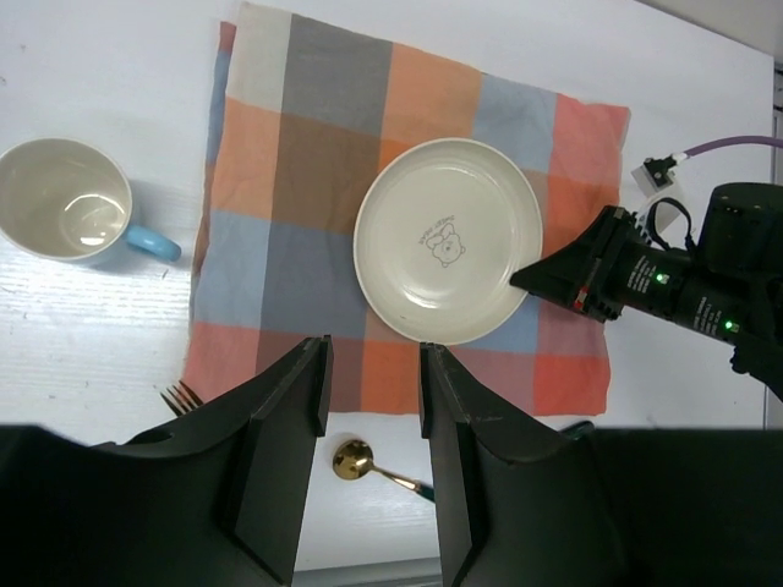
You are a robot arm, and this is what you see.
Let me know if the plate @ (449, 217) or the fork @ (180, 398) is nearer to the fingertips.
fork

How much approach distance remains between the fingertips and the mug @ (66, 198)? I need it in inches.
8.5

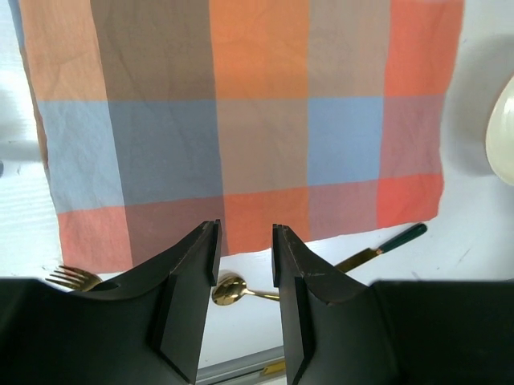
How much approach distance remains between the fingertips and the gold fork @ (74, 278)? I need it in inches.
2.0

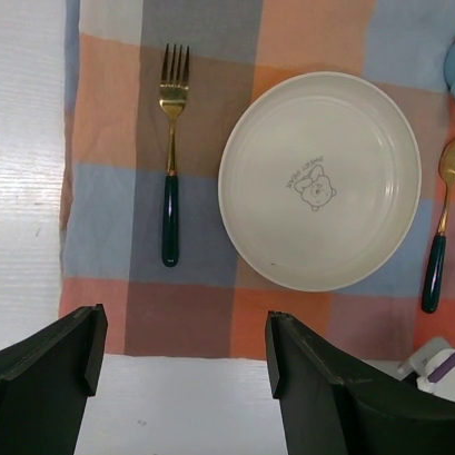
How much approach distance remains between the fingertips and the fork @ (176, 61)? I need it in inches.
11.4

